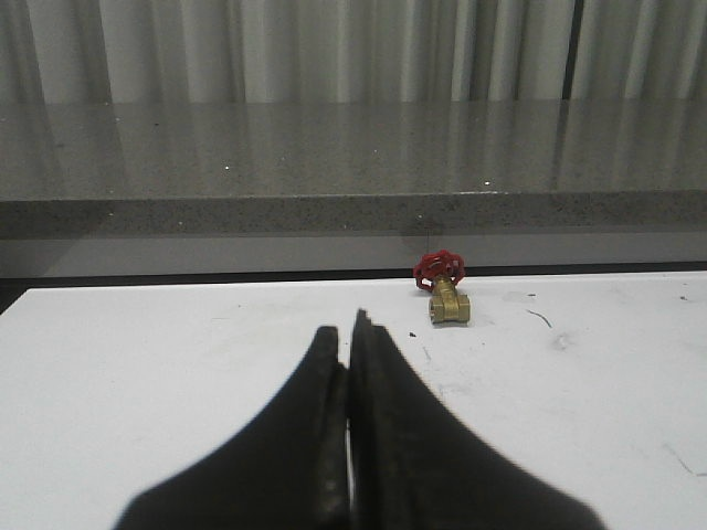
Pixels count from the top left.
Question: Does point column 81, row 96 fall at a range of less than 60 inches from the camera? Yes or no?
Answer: Yes

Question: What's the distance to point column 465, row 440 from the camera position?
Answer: 3.0 inches

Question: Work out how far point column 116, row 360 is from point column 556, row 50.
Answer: 39.6 inches

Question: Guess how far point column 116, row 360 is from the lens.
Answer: 17.6 inches

